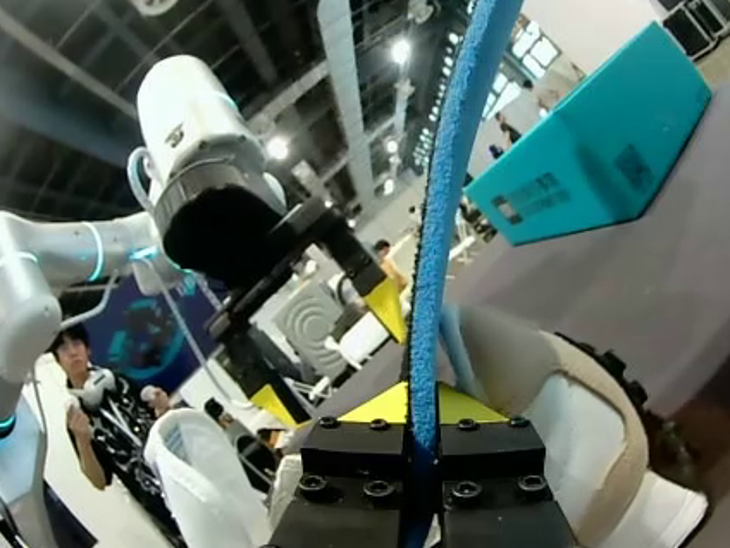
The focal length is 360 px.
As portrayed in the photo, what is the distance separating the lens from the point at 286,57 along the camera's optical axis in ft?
18.615

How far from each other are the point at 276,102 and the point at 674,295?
7.276 m

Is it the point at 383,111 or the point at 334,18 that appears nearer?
the point at 334,18

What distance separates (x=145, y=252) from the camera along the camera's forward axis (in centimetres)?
58.6

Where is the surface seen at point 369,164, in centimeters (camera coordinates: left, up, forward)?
(-5.6, 234.4, 757.8)

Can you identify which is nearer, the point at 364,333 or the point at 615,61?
the point at 615,61

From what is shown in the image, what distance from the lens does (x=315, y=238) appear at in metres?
0.238

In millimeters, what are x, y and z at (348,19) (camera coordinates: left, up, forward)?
(473, 4442, 5284)

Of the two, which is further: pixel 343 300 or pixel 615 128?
pixel 343 300

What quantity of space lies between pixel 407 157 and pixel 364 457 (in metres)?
7.739

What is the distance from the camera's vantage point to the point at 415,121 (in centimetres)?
719.7

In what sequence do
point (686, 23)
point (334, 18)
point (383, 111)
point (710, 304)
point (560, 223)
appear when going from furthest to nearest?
point (383, 111)
point (334, 18)
point (686, 23)
point (560, 223)
point (710, 304)

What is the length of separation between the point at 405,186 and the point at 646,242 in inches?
284.14

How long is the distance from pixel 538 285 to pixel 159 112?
44.8cm

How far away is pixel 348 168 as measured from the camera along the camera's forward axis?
25.255 feet

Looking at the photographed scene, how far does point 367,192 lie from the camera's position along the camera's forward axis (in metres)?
7.646

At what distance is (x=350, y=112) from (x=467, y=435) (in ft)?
25.943

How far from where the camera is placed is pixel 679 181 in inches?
10.00

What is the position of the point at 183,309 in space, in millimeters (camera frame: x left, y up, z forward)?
(970, -195, 1750)

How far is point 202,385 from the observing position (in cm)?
333.1

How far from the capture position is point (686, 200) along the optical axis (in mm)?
223

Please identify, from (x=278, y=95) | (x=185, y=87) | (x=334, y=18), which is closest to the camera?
(x=185, y=87)

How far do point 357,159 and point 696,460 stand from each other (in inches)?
312.91
